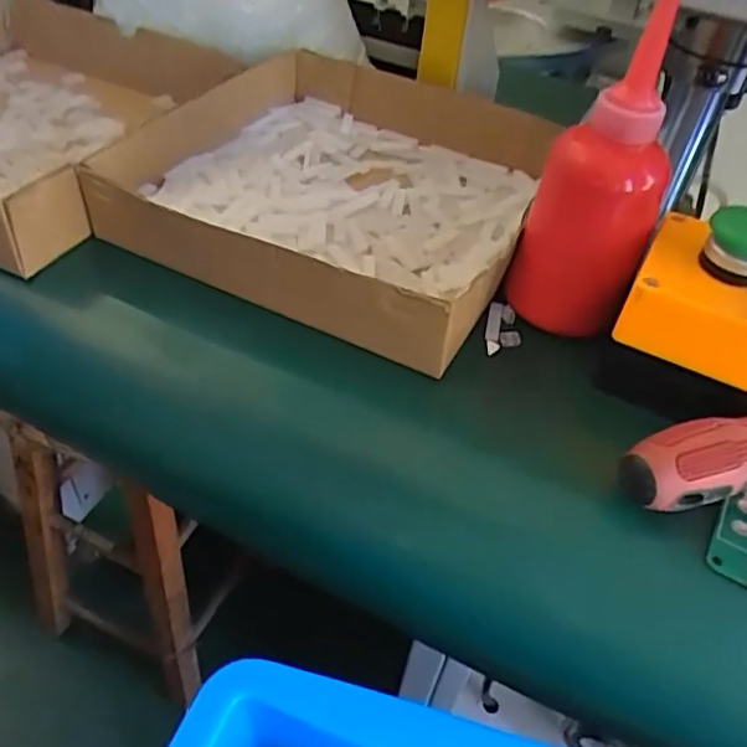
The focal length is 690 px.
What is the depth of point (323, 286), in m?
0.41
